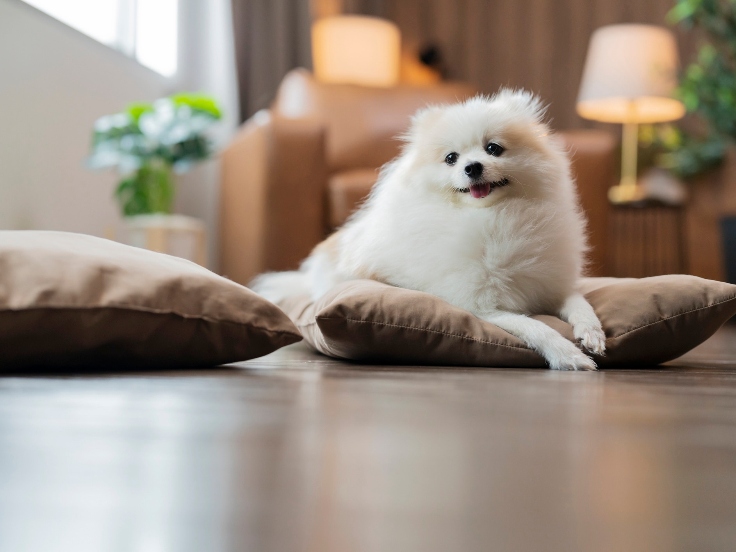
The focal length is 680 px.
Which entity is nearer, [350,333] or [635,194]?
[350,333]

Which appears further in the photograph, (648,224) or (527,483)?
(648,224)

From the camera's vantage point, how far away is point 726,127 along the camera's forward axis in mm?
3685

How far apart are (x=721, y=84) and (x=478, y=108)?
3200mm

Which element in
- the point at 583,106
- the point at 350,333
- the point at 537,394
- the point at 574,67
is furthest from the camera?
the point at 574,67

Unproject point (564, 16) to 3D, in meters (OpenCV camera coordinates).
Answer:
(1.38, -1.83, 4.72)

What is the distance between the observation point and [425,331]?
1.08 m

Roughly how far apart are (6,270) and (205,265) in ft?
9.06

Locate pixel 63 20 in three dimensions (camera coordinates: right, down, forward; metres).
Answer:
(-1.34, -1.13, 3.01)

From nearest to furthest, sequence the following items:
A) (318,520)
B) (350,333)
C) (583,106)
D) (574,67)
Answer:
(318,520) → (350,333) → (583,106) → (574,67)

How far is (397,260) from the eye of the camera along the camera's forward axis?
1266 mm

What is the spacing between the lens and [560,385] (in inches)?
35.1

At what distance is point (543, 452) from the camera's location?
1.74 ft

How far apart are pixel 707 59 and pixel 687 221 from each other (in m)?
1.01

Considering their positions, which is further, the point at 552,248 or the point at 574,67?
the point at 574,67

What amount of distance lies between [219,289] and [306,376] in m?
0.19

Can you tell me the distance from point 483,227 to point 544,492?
2.55ft

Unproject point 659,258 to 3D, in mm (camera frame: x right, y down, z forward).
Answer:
(1920, -115, 4400)

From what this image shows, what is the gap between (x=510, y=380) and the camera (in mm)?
941

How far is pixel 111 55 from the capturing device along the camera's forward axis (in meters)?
3.33

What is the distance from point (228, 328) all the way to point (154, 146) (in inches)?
86.2

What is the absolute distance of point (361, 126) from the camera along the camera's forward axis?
3434mm

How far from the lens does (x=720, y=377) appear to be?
1.05m
